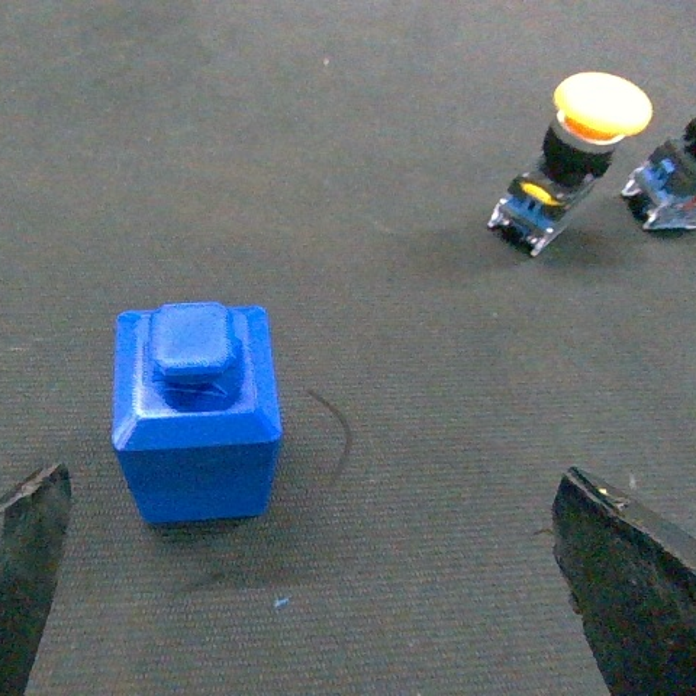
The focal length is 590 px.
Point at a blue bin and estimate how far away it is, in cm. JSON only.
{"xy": [197, 431], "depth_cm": 15.8}
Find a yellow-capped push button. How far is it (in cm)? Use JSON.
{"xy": [606, 108], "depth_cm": 24.6}
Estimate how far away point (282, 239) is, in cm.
29.9
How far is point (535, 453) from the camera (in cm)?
24.0
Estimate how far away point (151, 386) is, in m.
0.16
